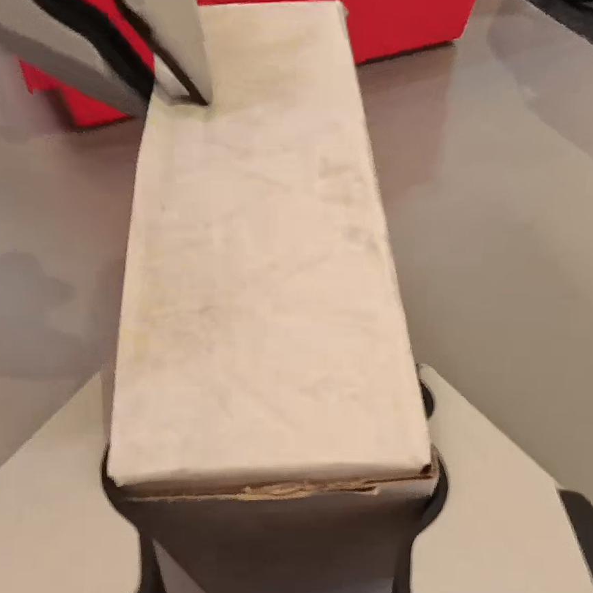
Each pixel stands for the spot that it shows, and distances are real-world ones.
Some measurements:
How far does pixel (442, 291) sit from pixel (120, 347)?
7.7 inches.

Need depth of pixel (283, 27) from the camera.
6.4 inches.

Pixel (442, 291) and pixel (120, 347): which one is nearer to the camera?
Pixel (120, 347).

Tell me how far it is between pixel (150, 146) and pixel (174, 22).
1.0 inches.

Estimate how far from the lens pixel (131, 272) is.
4.2 inches.

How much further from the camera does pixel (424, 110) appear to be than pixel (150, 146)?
9.3 inches.

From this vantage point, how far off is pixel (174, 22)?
5.1 inches.

